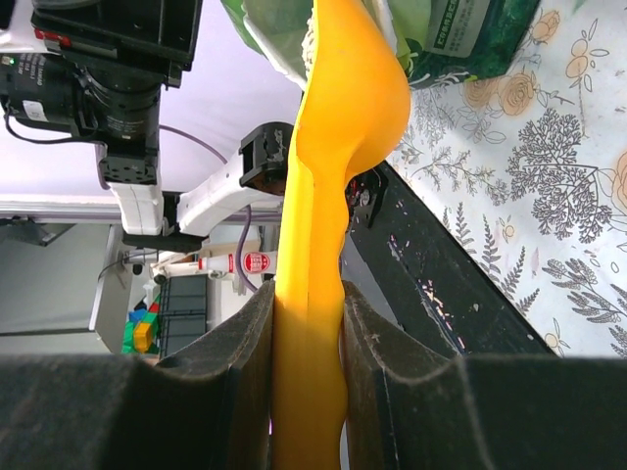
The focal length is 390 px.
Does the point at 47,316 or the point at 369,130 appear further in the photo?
the point at 47,316

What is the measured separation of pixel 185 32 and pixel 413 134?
22.1cm

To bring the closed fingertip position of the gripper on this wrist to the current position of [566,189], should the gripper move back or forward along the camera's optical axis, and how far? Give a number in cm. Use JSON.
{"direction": "forward", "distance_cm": 6.7}

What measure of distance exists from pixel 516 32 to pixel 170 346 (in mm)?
2725

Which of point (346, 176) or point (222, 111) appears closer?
point (346, 176)

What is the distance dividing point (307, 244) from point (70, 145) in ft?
2.540

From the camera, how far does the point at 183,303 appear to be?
2868 millimetres

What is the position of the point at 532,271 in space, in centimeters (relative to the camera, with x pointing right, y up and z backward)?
(13.6, -2.0, -23.8)

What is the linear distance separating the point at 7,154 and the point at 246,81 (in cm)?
46.1

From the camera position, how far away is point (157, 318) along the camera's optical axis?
2.742 m

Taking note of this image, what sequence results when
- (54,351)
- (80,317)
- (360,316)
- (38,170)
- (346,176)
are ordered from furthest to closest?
1. (80,317)
2. (54,351)
3. (38,170)
4. (346,176)
5. (360,316)

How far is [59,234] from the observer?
0.823 meters

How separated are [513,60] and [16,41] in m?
0.333

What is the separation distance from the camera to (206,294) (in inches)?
116.63

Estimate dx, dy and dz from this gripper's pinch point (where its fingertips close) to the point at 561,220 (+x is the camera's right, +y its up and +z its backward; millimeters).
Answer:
(144, 30, -69)

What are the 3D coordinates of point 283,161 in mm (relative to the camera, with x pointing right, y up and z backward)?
(-35, 92, -452)

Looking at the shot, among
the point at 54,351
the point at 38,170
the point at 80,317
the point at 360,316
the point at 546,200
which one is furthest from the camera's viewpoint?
the point at 80,317

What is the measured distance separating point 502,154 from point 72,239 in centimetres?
396.9

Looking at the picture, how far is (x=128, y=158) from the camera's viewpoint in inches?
15.18

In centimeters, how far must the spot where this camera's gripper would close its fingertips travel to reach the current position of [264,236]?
85.3

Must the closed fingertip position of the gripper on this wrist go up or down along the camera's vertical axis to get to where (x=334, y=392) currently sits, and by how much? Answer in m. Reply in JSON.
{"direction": "down", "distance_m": 0.024}

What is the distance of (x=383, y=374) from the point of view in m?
0.062

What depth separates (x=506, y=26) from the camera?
240mm

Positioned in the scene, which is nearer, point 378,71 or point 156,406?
point 156,406

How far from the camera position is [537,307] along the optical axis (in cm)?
23.4

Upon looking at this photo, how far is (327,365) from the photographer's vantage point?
0.110 metres

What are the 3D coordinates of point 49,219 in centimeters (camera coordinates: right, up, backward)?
(-52.7, 3.9, -75.9)
